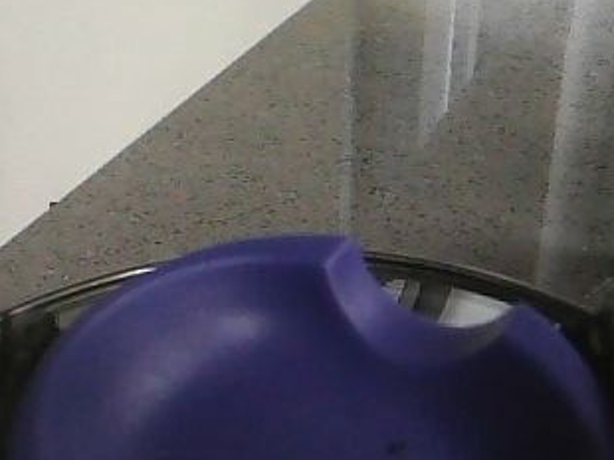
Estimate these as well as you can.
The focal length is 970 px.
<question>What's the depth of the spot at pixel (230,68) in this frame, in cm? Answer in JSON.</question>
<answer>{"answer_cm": 58.8}</answer>
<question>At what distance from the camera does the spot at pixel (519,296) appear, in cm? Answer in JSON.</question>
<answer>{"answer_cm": 17.6}</answer>
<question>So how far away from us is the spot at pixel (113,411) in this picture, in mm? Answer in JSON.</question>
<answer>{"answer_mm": 90}</answer>
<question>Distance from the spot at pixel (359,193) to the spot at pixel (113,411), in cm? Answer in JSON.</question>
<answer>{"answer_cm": 40.1}</answer>
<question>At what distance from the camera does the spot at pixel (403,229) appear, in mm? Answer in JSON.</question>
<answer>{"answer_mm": 464}</answer>
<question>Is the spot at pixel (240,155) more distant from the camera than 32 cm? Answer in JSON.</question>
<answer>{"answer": true}</answer>
